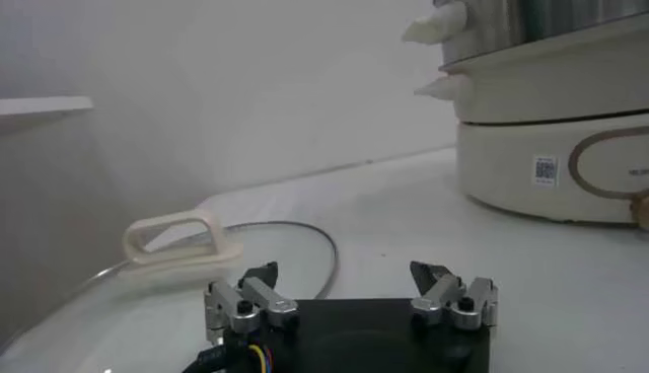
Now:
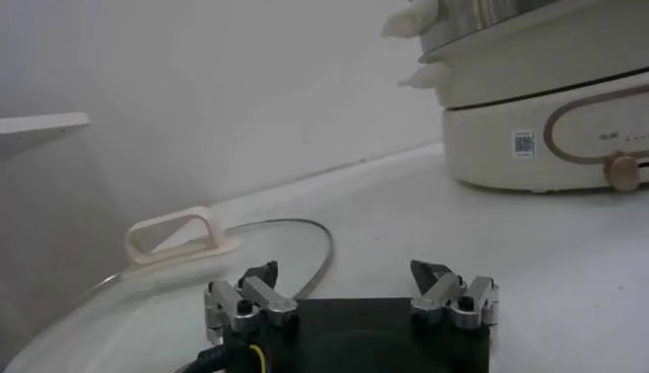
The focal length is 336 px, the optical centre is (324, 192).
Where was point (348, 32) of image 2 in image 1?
[363, 34]
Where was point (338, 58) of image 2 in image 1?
[351, 59]
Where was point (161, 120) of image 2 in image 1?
[166, 110]
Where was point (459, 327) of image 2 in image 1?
on the gripper
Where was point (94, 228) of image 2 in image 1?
[91, 215]
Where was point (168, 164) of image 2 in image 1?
[171, 155]
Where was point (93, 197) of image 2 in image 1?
[92, 183]
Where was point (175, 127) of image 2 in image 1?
[180, 118]
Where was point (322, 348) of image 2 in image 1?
on the gripper
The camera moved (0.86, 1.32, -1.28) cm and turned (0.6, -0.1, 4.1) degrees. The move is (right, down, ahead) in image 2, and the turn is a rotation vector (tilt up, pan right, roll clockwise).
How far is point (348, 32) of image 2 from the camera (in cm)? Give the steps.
Same point in image 1: (363, 34)
Lens distortion: small
With the camera's turn undone = (363, 34) rotated by (-0.6, 0.1, -4.1) degrees = (352, 36)
Shift in x = 352 − 348 = 4 px, too small to triangulate
Depth by eye ≈ 64.5 cm
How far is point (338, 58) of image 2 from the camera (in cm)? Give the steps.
Same point in image 1: (351, 59)
Lens distortion: small
With the camera's turn undone = (351, 59) rotated by (-0.6, 0.1, -4.1) degrees = (342, 61)
Shift in x = 342 − 338 = 4 px, too small to triangulate
Depth by eye ≈ 65.9 cm
